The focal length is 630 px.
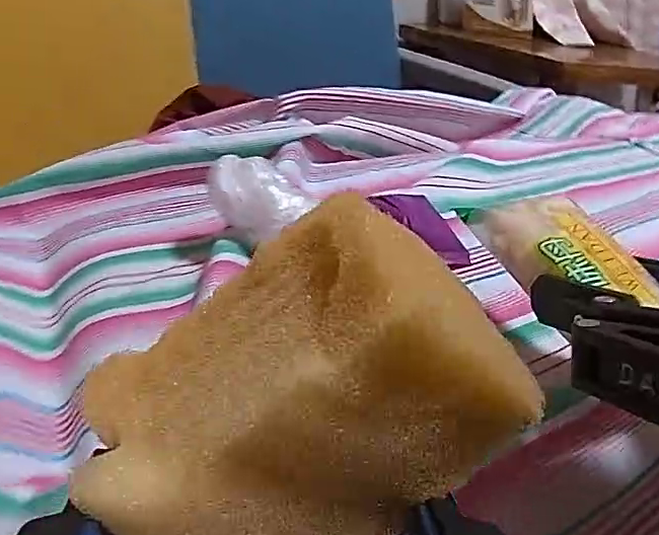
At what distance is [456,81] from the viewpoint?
3.153 ft

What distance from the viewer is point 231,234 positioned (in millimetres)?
325

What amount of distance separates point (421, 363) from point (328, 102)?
0.473m

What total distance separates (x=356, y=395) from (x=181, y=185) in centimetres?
37.0

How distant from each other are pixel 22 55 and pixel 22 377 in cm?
73.3

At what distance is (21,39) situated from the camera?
0.792 m

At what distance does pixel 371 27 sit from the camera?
3.394ft

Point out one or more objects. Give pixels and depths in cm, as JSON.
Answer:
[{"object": "sponge", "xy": [314, 403], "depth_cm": 8.7}]

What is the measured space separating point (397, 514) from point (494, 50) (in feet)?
3.823

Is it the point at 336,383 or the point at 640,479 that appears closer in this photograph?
the point at 336,383

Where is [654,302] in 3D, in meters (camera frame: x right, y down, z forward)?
(0.126, 0.012, 0.218)

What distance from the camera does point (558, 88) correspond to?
1.017 m

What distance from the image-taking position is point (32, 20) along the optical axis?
793 millimetres

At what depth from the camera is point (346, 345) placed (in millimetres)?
86

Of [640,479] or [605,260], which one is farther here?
[605,260]

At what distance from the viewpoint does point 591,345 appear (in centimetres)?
15.8

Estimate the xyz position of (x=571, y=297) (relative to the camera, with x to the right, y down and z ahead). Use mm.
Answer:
(88, 10, 214)
